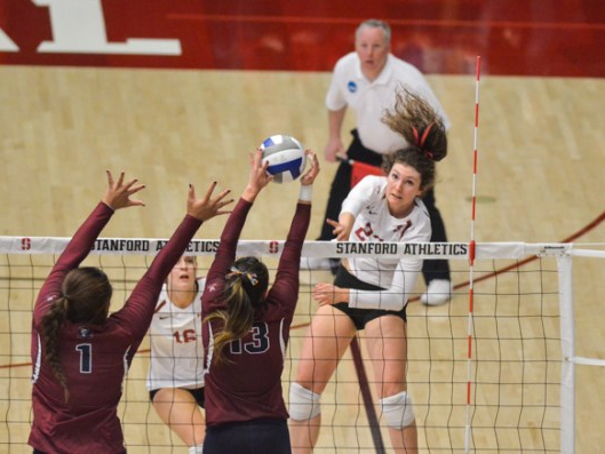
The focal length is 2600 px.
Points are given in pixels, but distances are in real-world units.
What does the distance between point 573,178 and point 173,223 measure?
425cm

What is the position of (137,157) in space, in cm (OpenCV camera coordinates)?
(-169, -71, 2663)

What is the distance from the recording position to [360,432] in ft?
62.1

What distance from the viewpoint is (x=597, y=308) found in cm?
2206

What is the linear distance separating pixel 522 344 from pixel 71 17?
37.1 ft

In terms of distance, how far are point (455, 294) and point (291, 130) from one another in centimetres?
515

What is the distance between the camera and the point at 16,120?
27782 millimetres

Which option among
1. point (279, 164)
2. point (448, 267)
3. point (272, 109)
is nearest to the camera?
point (279, 164)

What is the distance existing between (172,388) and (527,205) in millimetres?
8157

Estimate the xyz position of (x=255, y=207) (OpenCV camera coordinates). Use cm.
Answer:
(-45, -19, 2503)

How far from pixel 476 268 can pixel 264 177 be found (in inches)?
364

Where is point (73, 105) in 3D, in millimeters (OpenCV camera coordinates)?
(-2491, -1320, 28297)

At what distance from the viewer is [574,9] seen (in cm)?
3219

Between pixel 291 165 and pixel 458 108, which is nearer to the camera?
pixel 291 165

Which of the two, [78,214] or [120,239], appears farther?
[78,214]

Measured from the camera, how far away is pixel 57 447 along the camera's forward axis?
510 inches

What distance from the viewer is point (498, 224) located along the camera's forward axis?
80.7 feet

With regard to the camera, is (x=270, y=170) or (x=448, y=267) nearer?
(x=270, y=170)

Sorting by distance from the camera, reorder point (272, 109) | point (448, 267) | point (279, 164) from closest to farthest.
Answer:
point (279, 164), point (448, 267), point (272, 109)

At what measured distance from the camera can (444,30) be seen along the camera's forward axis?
31.4m

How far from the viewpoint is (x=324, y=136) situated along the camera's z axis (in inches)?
1075

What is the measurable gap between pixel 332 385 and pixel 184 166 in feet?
21.6

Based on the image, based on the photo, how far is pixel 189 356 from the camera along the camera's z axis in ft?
59.1
